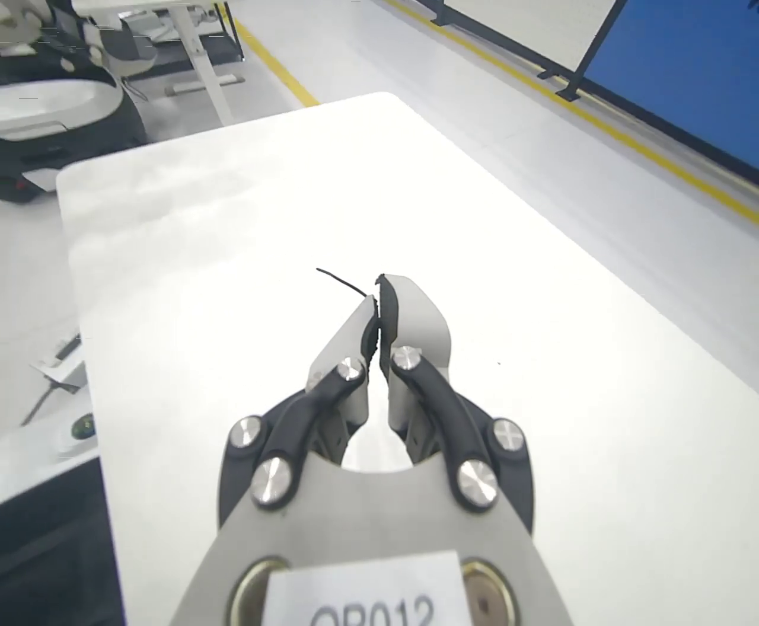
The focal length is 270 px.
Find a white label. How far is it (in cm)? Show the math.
Pixel: (420, 590)
Opposite edges: (267, 588), (463, 588)
Span in the image = 463 − 267 = 196 px
Actual span ≈ 3.3 cm
Distance from the camera = focal length × actual span ÷ span in the image = 270 × 3.3 ÷ 196 = 4.5 cm
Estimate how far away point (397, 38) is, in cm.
205.7
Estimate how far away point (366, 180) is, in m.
0.416
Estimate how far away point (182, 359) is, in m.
0.269
